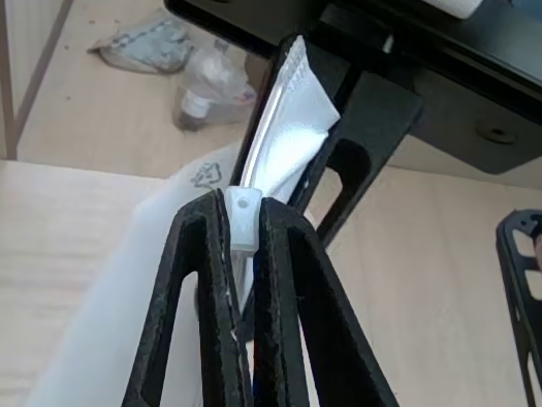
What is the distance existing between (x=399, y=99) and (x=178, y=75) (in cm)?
164.4

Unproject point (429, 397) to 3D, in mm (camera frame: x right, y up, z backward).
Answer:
(288, -357, -1264)

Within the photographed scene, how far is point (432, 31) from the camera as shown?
191 millimetres

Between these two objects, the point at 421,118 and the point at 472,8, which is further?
the point at 421,118

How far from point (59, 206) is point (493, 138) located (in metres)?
0.24

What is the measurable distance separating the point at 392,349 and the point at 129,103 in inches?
34.28

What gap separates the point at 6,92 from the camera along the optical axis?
13.99 inches

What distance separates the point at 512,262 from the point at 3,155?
18.48 inches

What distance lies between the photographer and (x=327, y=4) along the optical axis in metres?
0.20

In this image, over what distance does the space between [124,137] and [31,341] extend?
52.20 inches

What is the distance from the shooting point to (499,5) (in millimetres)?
195

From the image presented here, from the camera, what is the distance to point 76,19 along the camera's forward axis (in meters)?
1.89

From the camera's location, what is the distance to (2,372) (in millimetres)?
285

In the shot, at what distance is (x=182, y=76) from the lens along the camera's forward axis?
1.79 metres

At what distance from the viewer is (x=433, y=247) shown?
5.093 ft

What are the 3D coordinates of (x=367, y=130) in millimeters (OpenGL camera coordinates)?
(27, 21, -202)

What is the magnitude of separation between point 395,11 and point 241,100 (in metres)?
1.48

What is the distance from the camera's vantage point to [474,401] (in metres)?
1.28

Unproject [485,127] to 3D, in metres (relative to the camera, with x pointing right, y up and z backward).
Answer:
(0.063, 0.023, -0.212)
